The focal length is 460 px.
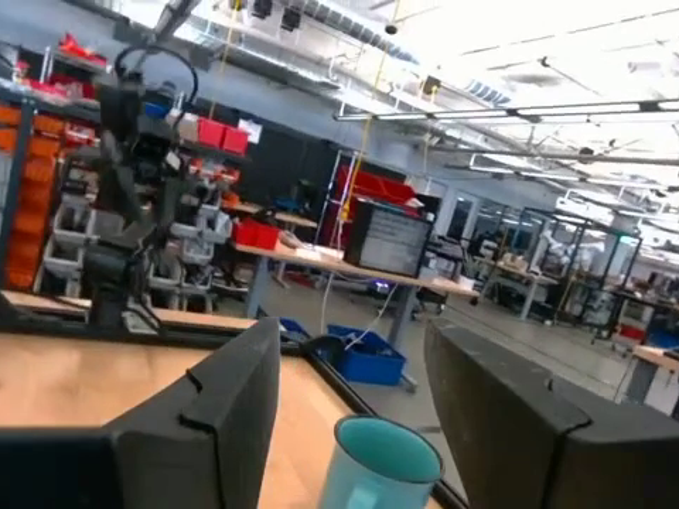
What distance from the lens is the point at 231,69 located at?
4841 mm

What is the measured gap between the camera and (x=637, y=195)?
551.3 centimetres

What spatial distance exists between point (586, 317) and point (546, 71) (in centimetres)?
287.8

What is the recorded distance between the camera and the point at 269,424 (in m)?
0.090

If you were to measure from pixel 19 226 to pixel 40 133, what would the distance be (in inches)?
18.66

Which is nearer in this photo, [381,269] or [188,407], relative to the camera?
[188,407]

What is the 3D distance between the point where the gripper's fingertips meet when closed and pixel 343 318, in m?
3.778

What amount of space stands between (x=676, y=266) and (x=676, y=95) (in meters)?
1.968

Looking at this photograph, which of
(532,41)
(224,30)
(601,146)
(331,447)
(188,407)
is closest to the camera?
(188,407)

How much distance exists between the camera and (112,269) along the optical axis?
0.675 metres

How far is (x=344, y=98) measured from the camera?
516.0cm

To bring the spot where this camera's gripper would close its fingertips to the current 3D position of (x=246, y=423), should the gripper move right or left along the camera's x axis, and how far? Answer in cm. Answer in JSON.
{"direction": "left", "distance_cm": 1.7}

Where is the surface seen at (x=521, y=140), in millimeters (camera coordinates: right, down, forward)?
(2172, -1369, 5646)

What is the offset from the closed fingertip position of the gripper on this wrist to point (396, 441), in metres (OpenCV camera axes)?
(0.059, 0.185, 0.391)

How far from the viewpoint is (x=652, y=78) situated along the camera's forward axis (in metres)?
4.286

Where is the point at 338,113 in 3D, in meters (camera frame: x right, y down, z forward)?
(-0.019, -1.636, 5.328)

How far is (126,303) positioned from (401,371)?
258.9cm

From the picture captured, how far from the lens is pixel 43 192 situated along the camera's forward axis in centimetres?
213.6

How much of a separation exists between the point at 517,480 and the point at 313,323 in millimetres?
3398

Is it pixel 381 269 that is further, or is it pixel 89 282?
pixel 381 269

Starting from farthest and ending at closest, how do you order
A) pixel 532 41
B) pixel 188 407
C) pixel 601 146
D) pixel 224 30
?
pixel 601 146
pixel 224 30
pixel 532 41
pixel 188 407

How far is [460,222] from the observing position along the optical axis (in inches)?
227.14

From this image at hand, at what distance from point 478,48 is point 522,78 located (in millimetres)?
680

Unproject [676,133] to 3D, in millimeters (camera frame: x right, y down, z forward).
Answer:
(3501, -1260, 4984)

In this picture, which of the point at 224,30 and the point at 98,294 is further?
the point at 224,30

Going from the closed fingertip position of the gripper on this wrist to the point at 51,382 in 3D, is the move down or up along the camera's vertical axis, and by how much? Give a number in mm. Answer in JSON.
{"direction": "down", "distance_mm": 141}

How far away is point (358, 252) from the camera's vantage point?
2.700 m
